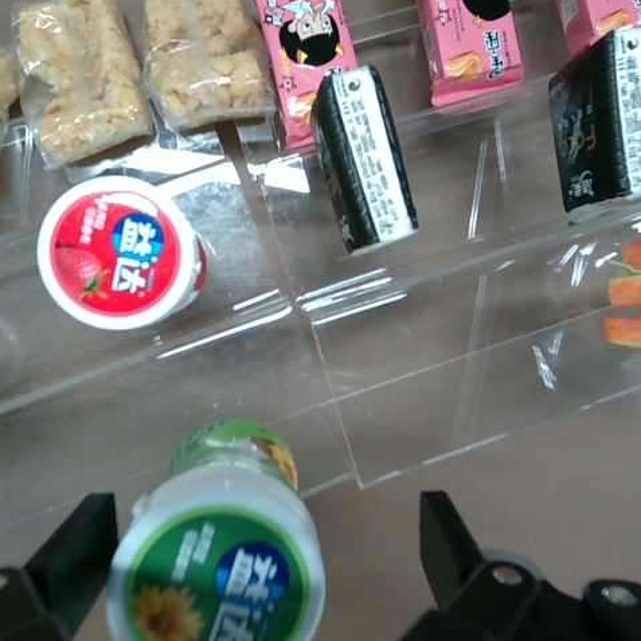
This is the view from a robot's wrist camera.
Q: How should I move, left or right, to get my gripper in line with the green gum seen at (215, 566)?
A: left
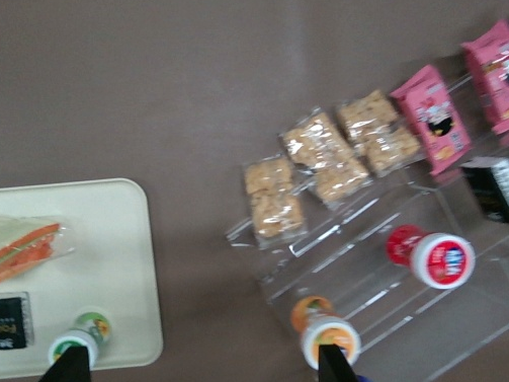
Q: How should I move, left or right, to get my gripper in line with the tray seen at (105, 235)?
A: left
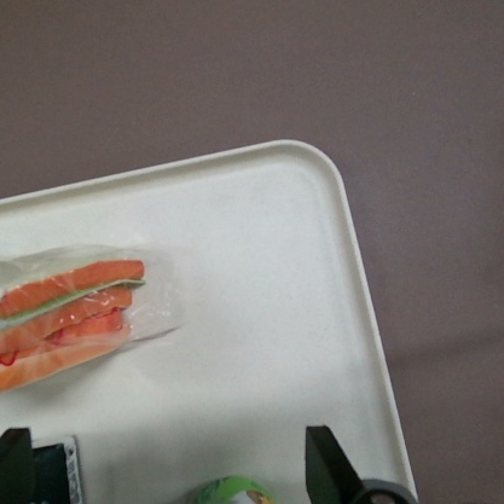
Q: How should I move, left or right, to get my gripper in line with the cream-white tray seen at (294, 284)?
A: right
